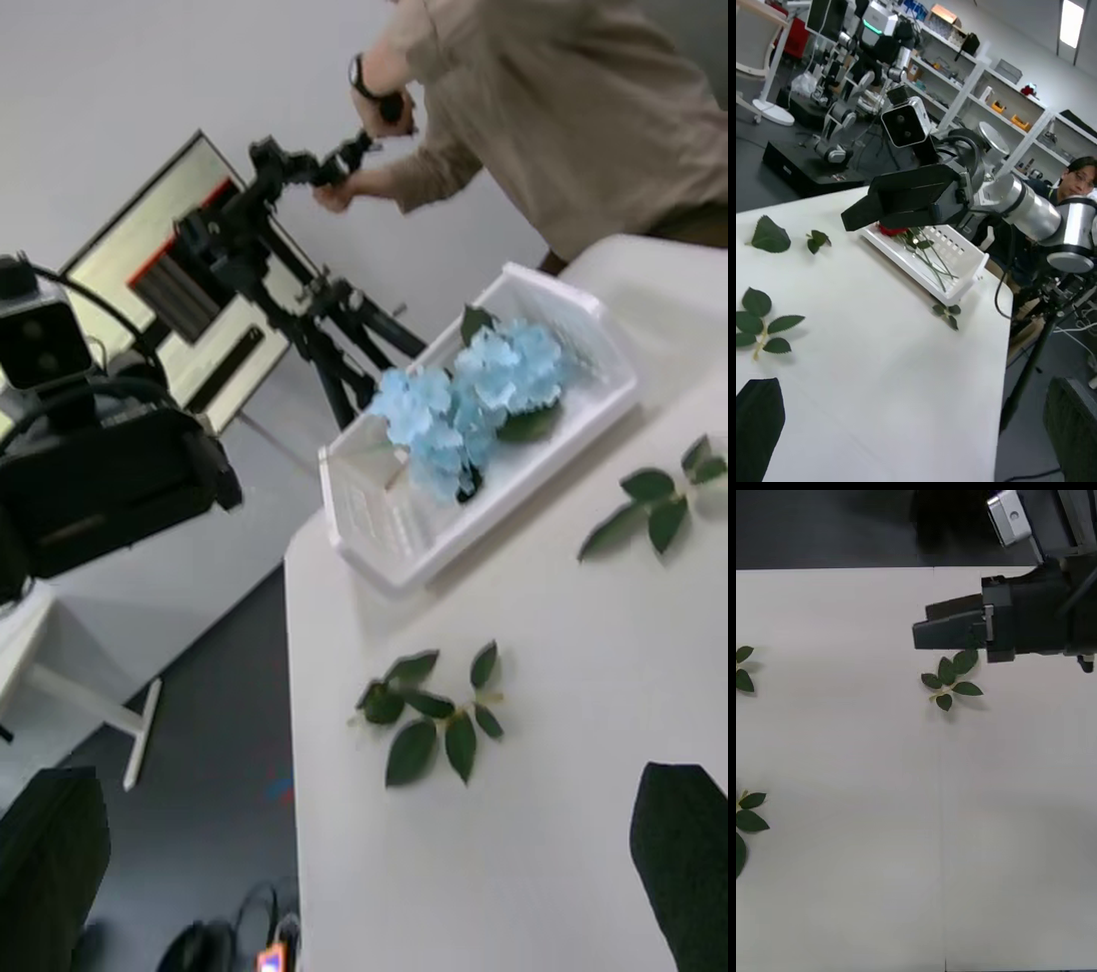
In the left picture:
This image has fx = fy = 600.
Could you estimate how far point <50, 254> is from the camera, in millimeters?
2033 millimeters.
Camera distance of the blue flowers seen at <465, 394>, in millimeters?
702 millimeters.
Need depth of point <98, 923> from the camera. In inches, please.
85.5 inches.
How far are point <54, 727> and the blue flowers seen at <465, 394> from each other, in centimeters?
342.5 centimeters.
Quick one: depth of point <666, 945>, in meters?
0.330 meters.
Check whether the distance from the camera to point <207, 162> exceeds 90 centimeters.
Yes.
